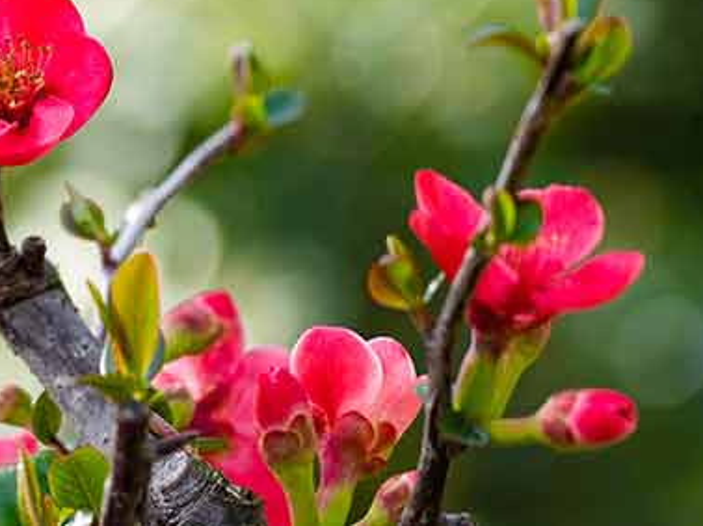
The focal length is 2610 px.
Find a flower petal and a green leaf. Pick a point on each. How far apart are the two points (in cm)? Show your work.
Flower petal: at (592, 283), depth: about 46.1 cm
Green leaf: at (136, 311), depth: about 42.1 cm
Gap across the image: about 8.0 cm
Depth gap = 46.1 - 42.1 = 4.0 cm
Straight-line distance = sqrt(gap across the image^2 + depth gap^2) = sqrt(8.0^2 + 4.0^2) = 8.9 cm
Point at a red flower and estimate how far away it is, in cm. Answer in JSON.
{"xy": [530, 264], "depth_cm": 45.7}
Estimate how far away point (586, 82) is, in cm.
40.1
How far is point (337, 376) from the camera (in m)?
0.468
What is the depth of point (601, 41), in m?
0.405
